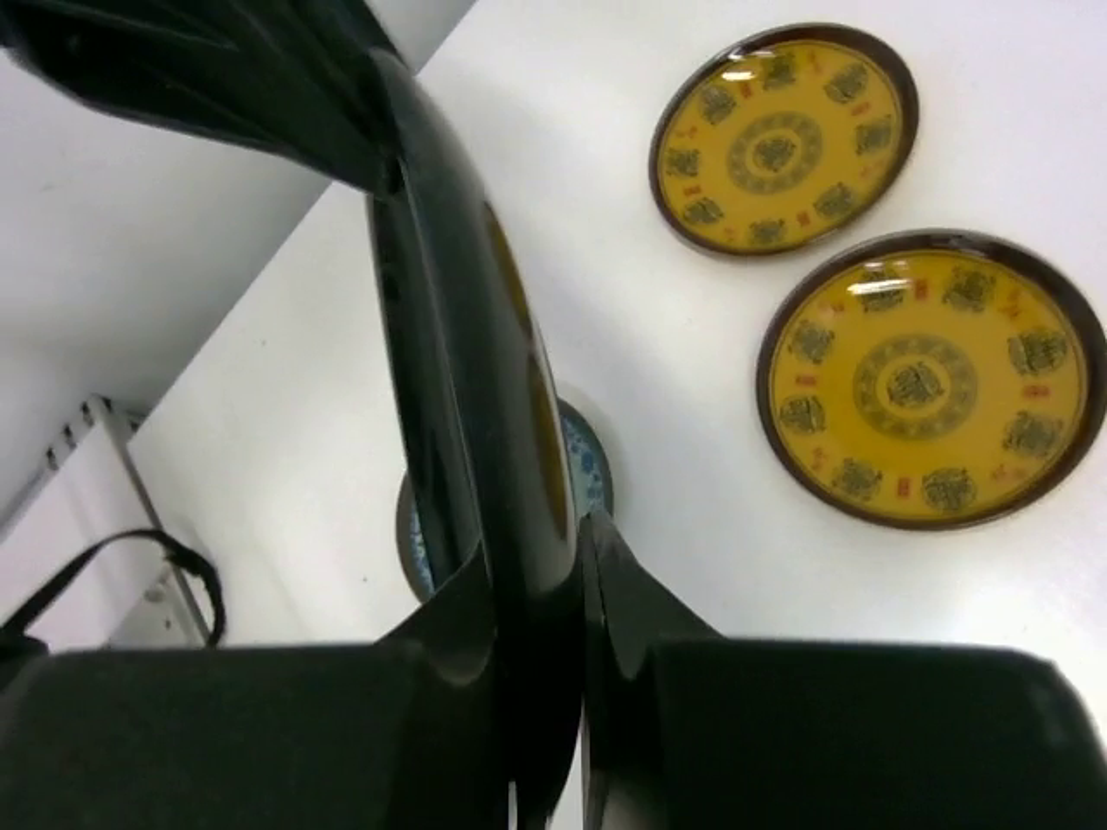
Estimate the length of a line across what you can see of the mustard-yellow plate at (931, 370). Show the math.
Physical size ≈ 15.1 cm
Edges: (932, 230), (932, 528)
Size in the image = 528 - 230 = 298 px
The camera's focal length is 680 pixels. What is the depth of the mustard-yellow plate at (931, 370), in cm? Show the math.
Depth = focal length * physical size / size in the image = 680 * 15.1 / 298 = 34.5 cm
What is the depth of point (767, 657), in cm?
3.4
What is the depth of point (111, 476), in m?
0.60
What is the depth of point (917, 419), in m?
0.33
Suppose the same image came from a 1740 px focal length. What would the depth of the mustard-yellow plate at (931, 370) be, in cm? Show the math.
Depth = focal length * physical size / size in the image = 1740 * 15.1 / 298 = 88.2 cm
